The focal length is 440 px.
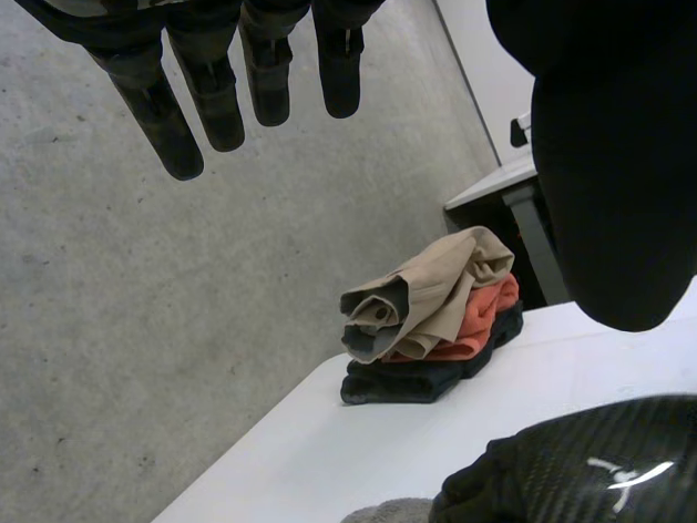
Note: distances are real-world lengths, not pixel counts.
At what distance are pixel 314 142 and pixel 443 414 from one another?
34.01 inches

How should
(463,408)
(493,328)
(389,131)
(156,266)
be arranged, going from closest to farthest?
(463,408) → (493,328) → (156,266) → (389,131)

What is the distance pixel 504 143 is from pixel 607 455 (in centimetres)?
259.8

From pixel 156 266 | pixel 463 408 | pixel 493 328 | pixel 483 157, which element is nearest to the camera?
pixel 463 408

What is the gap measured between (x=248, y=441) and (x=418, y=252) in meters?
0.934

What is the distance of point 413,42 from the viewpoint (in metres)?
2.084

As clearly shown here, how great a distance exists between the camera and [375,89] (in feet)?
5.232

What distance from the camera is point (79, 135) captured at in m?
0.687

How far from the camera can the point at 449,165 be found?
1.980 m

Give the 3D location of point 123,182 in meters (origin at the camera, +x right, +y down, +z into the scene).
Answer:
(-0.376, -0.132, 0.725)

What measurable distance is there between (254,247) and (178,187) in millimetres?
191

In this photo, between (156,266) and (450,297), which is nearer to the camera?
(450,297)

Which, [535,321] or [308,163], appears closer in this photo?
[535,321]

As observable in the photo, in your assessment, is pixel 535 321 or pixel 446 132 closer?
pixel 535 321

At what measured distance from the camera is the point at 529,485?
18.9cm

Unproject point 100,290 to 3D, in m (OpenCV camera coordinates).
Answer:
(-0.370, 0.044, 0.646)

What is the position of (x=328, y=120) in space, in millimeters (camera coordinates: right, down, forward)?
(-59, -417, 1286)

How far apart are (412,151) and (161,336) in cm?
127.7

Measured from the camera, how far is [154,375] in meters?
0.674

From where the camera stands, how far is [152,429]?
647mm

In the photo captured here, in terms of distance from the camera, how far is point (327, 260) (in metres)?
1.092

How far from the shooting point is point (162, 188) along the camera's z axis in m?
0.779

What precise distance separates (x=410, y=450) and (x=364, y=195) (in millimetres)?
925
